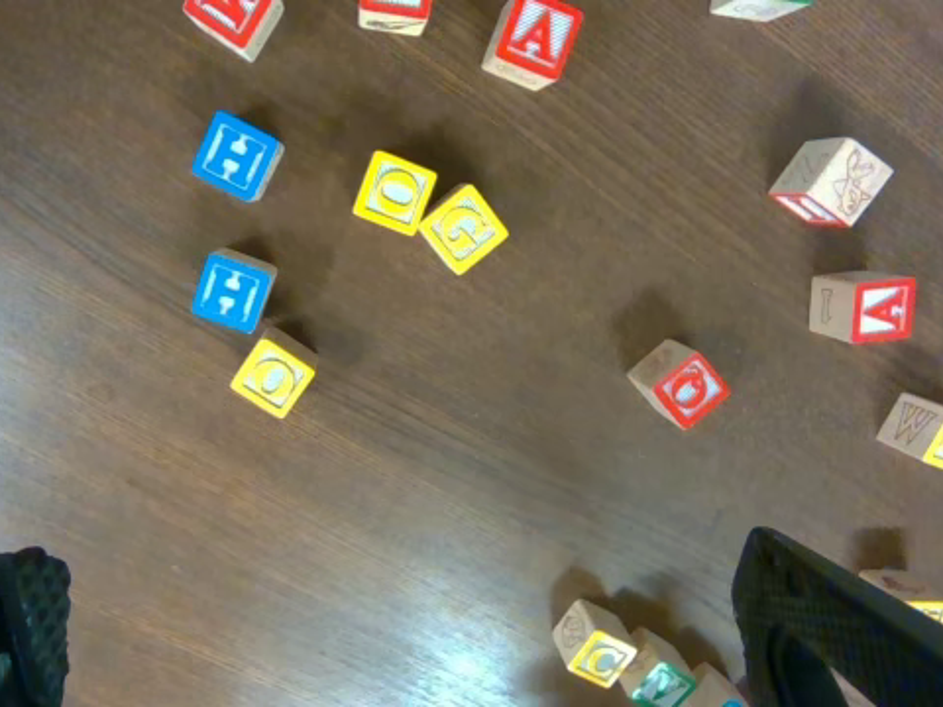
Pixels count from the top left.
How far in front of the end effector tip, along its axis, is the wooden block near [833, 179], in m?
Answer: 0.230 meters
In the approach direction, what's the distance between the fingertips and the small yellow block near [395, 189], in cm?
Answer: 22.0 centimeters
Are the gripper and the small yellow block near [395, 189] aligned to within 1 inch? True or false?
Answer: true
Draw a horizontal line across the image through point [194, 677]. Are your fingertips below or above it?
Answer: above
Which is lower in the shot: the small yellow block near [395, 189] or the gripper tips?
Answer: the gripper tips
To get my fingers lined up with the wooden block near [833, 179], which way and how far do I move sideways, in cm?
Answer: right 21.0 centimeters
